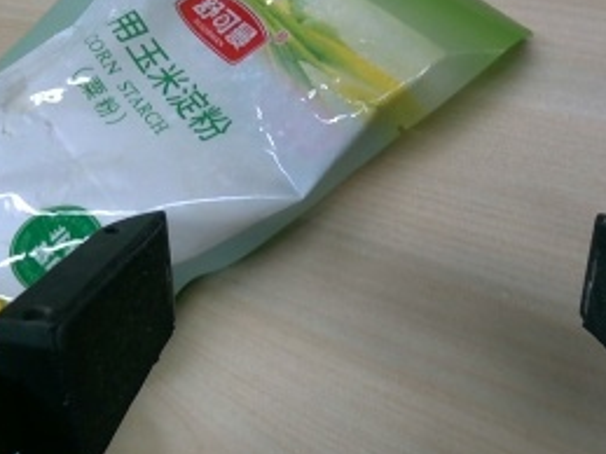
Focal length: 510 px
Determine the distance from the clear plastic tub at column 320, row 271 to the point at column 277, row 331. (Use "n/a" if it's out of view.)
n/a

